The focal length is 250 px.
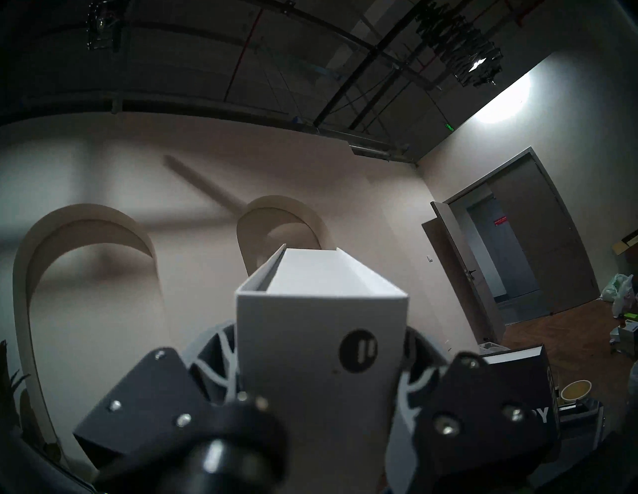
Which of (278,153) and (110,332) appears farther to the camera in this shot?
(278,153)

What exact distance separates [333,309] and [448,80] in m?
6.219

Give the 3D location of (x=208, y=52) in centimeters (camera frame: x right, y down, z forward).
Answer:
(-147.4, -261.1, 281.0)

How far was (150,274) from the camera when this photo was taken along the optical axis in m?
1.371

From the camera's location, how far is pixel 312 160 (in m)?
2.364

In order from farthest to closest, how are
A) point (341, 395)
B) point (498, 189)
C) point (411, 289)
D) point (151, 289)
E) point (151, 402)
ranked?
point (498, 189) → point (411, 289) → point (151, 289) → point (341, 395) → point (151, 402)

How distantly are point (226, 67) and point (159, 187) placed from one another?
9.123 ft

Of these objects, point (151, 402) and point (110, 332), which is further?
point (110, 332)

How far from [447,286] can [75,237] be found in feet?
11.984

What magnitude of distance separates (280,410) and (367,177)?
3300mm

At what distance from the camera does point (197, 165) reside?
1.655m

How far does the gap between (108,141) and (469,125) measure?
13.895ft

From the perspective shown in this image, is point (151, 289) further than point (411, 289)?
No

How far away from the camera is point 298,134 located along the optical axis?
8.004 ft

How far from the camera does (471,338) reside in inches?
112.85

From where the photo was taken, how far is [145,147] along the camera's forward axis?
148.5cm

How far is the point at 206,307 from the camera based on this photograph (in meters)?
1.300

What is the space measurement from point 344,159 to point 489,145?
86.61 inches

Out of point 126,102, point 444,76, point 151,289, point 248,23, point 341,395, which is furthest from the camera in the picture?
point 444,76

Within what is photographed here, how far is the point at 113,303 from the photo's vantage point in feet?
3.930

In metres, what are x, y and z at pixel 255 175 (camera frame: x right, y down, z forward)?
(-0.504, -0.569, 1.900)

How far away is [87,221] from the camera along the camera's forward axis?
1.270 meters

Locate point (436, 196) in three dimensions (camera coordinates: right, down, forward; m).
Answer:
(1.931, -0.827, 3.875)
